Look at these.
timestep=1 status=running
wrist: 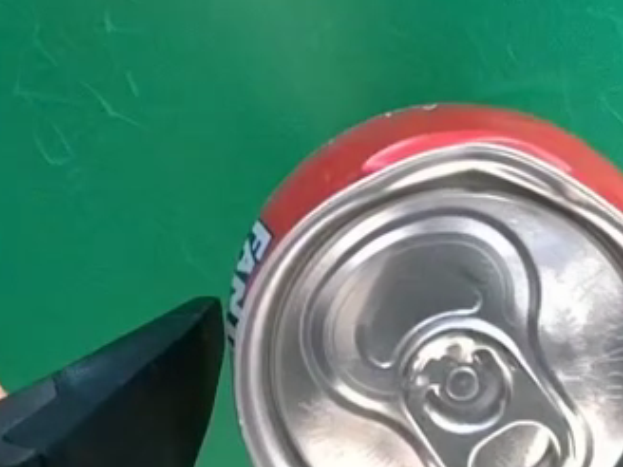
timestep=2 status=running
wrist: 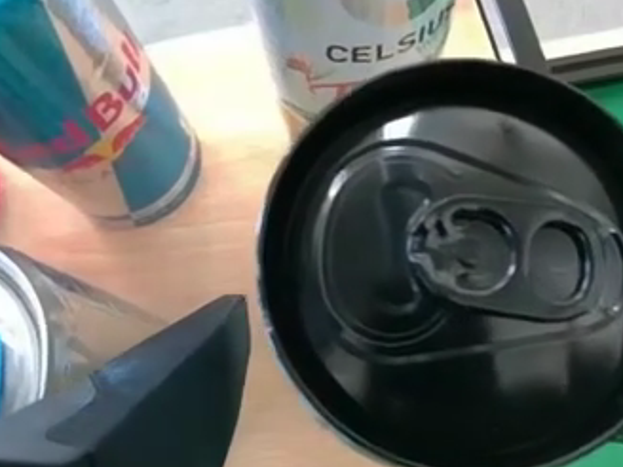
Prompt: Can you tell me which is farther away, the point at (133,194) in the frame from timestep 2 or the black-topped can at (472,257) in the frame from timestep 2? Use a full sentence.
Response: Of the point at (133,194) in the frame from timestep 2 and the black-topped can at (472,257) in the frame from timestep 2, the one farther from the camera is the point at (133,194) in the frame from timestep 2.

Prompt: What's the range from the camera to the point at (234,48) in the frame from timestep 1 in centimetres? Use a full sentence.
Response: The point at (234,48) in the frame from timestep 1 appears at a camera distance of 19.5 cm.

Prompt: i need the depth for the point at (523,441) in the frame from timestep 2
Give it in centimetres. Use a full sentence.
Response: By my estimate, the point at (523,441) in the frame from timestep 2 is 8.4 cm from the camera.

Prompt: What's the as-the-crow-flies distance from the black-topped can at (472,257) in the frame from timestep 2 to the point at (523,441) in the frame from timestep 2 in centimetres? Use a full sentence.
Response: The point at (523,441) in the frame from timestep 2 lies at a distance from the black-topped can at (472,257) in the frame from timestep 2 of about 2.7 cm.

